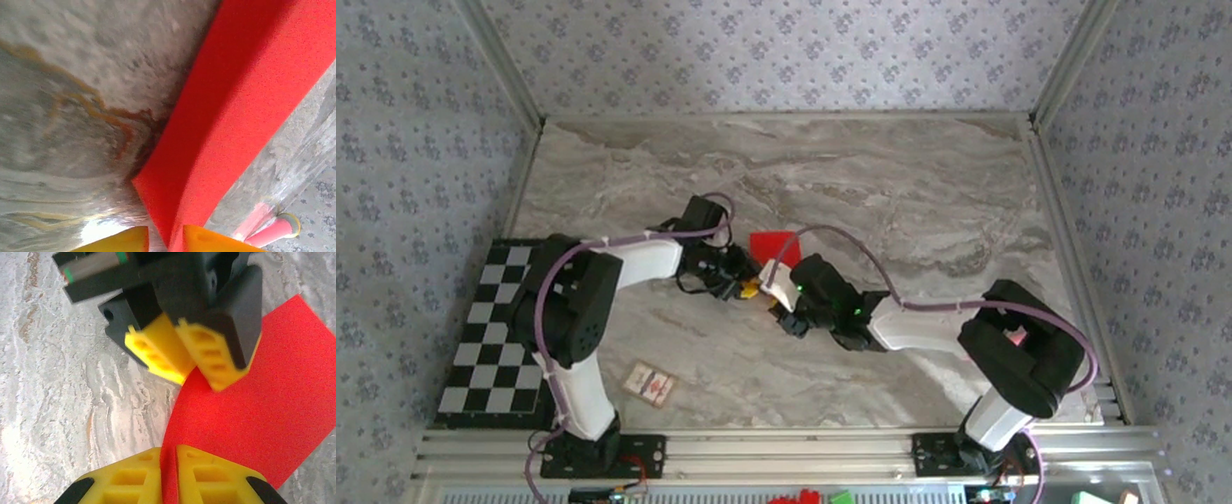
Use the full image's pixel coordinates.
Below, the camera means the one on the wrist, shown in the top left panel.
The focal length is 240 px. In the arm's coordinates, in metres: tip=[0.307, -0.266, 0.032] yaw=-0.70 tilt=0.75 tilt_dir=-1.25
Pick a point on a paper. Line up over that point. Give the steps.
Paper: pixel (237, 104)
Going straight down, the gripper lands at: (158, 230)
Gap right in the image ≈ 0.048 m
Gap up in the image ≈ 0.033 m
Image right, in the arm's axes = (cos(yaw), sin(yaw)) = (cos(-0.70), sin(-0.70)) = (0.765, -0.644)
Image up, in the arm's axes = (-sin(yaw), cos(yaw)) = (0.644, 0.765)
Move = gap right · image right + gap up · image up = 0.048 · (0.765, -0.644) + 0.033 · (0.644, 0.765) = (0.058, -0.006) m
Target = tip + move = (0.307, -0.266) + (0.058, -0.006) = (0.365, -0.272) m
Distance to move = √(0.058² + (-0.006)²) = 0.058 m
Lined up before moving (within 0.02 m)? 0.058 ≥ 0.02, so no
